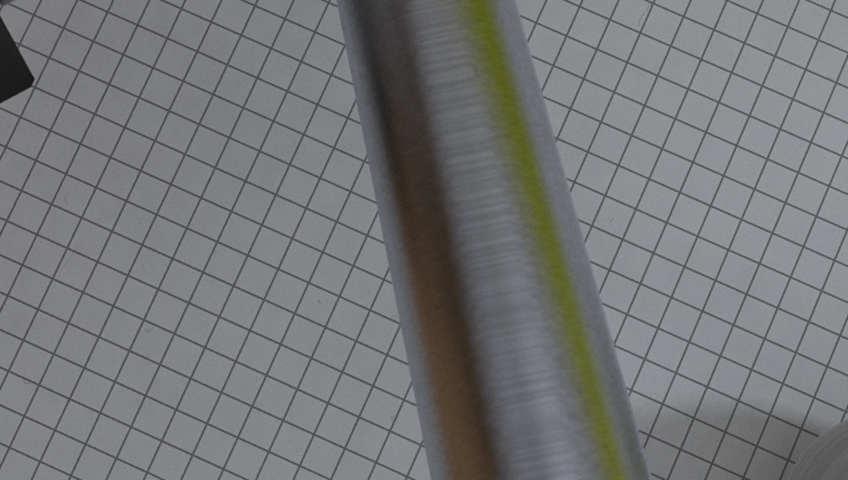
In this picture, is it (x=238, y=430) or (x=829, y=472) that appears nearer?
(x=829, y=472)

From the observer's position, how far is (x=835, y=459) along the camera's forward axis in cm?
43.1

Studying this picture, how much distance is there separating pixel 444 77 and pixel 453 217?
0.034 metres

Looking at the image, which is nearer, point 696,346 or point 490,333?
point 490,333

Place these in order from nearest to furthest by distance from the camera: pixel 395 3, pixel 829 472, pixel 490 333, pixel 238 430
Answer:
pixel 490 333 → pixel 395 3 → pixel 829 472 → pixel 238 430

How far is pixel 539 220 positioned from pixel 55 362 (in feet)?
0.804

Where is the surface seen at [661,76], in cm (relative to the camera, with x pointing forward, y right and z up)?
(49.7, 7.9, 5.4)

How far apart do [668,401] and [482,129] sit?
0.209 m

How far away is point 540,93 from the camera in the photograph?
1.066ft

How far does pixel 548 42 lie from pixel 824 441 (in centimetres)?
15.7

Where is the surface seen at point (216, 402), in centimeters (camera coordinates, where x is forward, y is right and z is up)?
(48.6, -6.7, -5.3)

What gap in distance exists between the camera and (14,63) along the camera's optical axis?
14.66 inches

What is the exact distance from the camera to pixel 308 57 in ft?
1.635

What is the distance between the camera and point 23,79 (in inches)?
14.87

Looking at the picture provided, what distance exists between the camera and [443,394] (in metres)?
0.278

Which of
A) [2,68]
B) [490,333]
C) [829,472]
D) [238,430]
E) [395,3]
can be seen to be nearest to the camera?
[490,333]

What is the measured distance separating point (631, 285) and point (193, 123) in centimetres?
15.4

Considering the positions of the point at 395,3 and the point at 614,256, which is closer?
the point at 395,3

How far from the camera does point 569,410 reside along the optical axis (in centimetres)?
26.8

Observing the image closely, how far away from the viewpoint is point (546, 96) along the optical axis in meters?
0.497

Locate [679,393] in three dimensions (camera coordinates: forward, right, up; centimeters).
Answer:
(48.6, 8.3, -5.0)

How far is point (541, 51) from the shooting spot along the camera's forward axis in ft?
1.635
